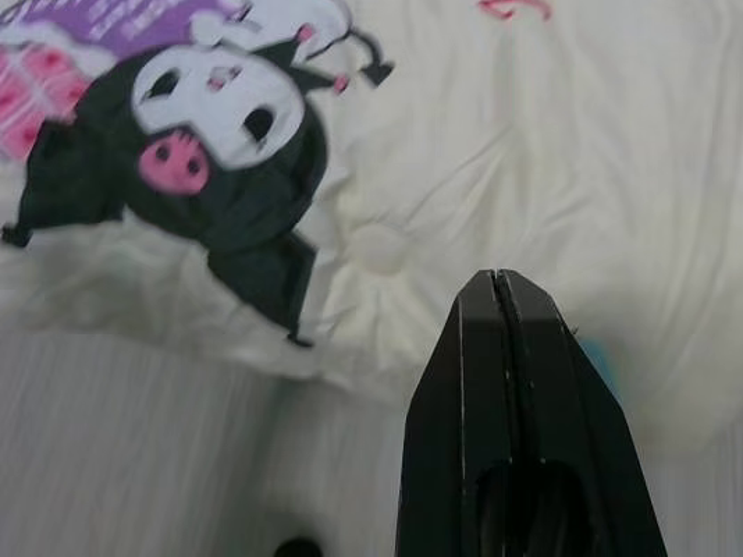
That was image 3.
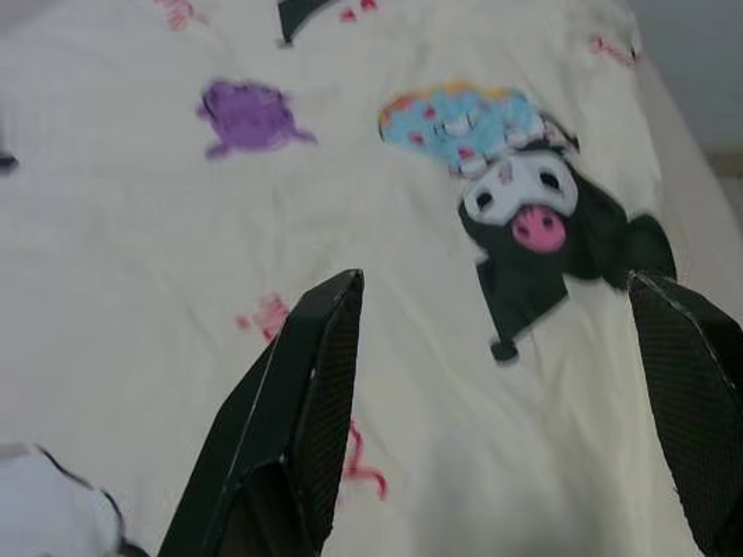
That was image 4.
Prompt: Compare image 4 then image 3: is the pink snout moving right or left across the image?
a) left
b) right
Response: a

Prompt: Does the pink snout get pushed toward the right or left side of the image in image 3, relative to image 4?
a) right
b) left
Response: b

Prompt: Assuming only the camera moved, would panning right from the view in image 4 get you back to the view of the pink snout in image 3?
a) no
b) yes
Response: b

